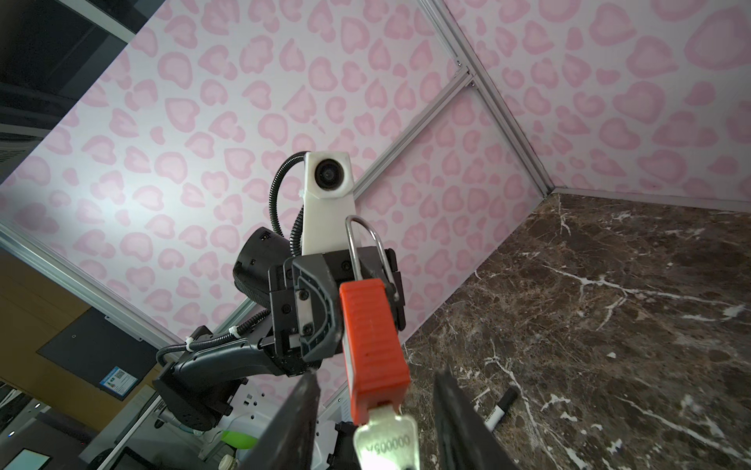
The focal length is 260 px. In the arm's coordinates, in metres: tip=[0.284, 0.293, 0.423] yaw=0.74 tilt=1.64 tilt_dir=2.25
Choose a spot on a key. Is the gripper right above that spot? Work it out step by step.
Key: pixel (386, 445)
Spot straight below the gripper: (370, 386)
Offset right in the image ≈ -0.010 m (as if seen from straight overhead; perspective puts the point's pixel right of the landing spot)
Offset up in the image ≈ -0.006 m
Image right, in the arm's axes = (cos(yaw), sin(yaw)) = (cos(0.74), sin(0.74)) = (0.738, 0.674)
Image up, in the arm's axes = (-sin(yaw), cos(yaw)) = (-0.674, 0.738)
Move = offset right × image right + offset up × image up = -0.010 × (0.738, 0.674) + (-0.006) × (-0.674, 0.738) = (-0.003, -0.011) m
Target = tip + move = (0.284, 0.293) + (-0.003, -0.011) = (0.281, 0.282) m
Length of the move = √((-0.003)² + (-0.011)²) = 0.011 m
Lined up (within 0.02 m)? 0.011 < 0.02, so yes
